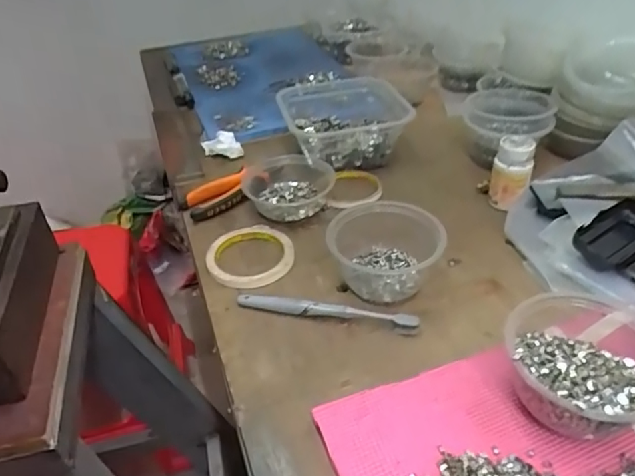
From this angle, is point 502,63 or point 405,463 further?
point 502,63

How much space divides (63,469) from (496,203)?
0.55 meters

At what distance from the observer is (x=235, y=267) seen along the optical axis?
22.31 inches

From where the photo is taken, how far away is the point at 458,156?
739mm

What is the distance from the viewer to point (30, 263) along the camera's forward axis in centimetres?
57.7

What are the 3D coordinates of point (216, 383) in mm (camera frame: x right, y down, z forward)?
(-263, 377, 1342)

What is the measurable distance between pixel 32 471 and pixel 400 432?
0.35 m

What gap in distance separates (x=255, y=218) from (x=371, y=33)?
2.096 ft

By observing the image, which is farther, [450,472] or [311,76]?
[311,76]

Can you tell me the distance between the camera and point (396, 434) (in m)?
0.39

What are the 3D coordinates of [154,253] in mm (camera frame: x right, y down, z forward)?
(-507, 48, 1606)

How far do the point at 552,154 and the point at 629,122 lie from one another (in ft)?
0.45

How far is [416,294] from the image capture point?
1.710 ft

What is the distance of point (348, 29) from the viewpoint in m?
1.09

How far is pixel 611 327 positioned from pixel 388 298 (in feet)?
0.66

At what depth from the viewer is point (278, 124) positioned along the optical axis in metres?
0.79

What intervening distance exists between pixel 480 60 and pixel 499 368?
1.997ft

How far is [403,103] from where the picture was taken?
2.638 feet

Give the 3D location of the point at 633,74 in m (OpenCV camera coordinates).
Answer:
(0.408, -0.212, 0.668)

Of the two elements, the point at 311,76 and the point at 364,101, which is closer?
the point at 364,101

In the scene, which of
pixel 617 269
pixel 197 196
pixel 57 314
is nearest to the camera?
pixel 617 269

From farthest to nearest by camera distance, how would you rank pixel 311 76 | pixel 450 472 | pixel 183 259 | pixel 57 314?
pixel 183 259
pixel 311 76
pixel 57 314
pixel 450 472

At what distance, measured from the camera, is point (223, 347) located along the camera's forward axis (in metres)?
0.49
